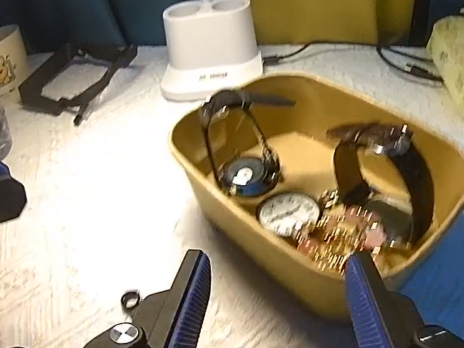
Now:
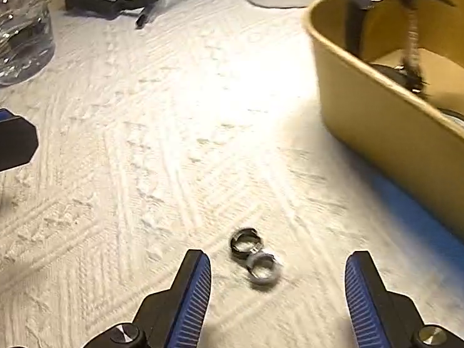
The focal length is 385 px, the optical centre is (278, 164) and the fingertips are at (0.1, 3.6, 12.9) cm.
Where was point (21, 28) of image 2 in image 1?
out of view
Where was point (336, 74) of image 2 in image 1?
[190, 180]
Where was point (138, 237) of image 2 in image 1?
[64, 297]
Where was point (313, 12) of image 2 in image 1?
[174, 130]
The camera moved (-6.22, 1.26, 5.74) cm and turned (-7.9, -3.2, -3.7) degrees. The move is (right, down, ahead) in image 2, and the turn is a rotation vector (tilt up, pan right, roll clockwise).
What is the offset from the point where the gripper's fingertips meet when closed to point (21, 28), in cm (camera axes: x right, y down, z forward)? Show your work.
Same point in image 1: out of view, so can't triangulate
Depth by eye: about 22.9 cm
Right of the camera: about -19.3 cm
Down from the camera: about -10.2 cm
Offset = (right, down, depth) - fingertips = (-19.3, -10.2, 22.9) - (0.1, 3.6, 12.9) = (-19.4, -13.8, 10.0) cm
Is that point where the fingertips would close? no
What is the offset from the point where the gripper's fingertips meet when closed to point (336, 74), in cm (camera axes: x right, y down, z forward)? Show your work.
Same point in image 1: (190, 180)
Lens distortion: small
Corrected for the turn = (190, 180) rotated by (7.9, 3.2, 3.7) degrees = (213, 122)
Disparity in x = 213 - 336 = -123 px
Pixels from centre = 213 - 278 = -65 px
Depth = (focal length * move right - pixels from centre * move ahead) / disparity = (385 * (-6.22) - (-65) * 5.74) / (-123) = (-2394.7 - (-373.1)) / (-123) = -2021.6 / (-123) = 16.4 cm
Right of the camera = (x - centre x) * depth / focal length = (336 - 278) * 16.4 / 385 = 2.5 cm
Down from the camera = (y - centre y) * depth / focal length = (74 - 164) * 16.4 / 385 = -3.8 cm
Offset = (right, down, depth) - fingertips = (2.5, -3.8, 16.4) - (0.1, 3.6, 12.9) = (2.4, -7.4, 3.5) cm
Is that point where the fingertips would close? no
